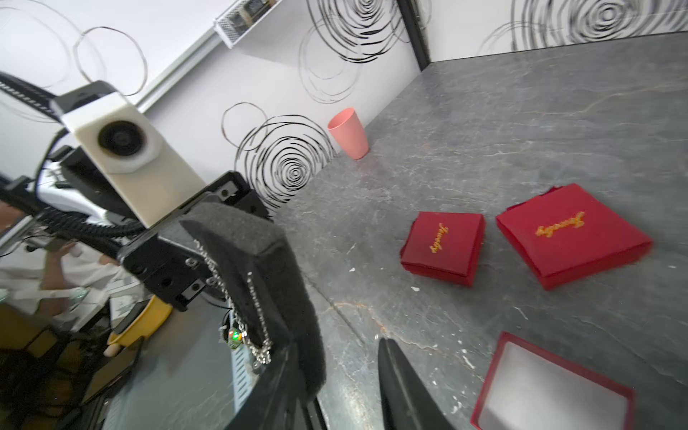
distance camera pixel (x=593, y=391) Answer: About 19.6 cm
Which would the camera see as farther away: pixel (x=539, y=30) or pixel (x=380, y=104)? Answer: Pixel (x=380, y=104)
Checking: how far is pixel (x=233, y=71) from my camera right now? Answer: About 60.6 cm
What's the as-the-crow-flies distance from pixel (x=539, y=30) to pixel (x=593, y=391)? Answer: About 63.1 cm
